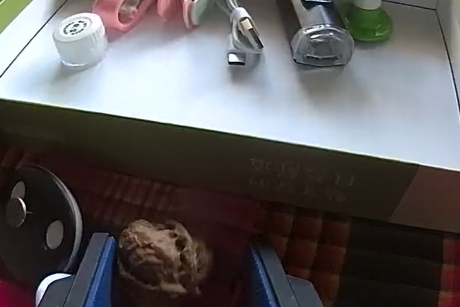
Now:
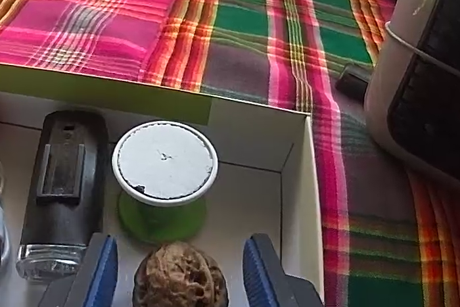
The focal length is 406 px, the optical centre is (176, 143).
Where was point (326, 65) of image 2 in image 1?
out of view
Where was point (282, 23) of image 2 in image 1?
out of view
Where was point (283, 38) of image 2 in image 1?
out of view
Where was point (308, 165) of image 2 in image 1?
out of view
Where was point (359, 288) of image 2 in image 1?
out of view
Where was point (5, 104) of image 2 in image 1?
out of view
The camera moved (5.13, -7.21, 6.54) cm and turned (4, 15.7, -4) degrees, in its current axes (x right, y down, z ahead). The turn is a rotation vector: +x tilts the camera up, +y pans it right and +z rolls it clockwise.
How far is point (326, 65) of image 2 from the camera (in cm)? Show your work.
In image 1: out of view, so can't triangulate
Depth by eye ≈ 23.9 cm
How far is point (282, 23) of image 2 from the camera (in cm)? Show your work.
In image 1: out of view, so can't triangulate
Depth by eye ≈ 26.9 cm
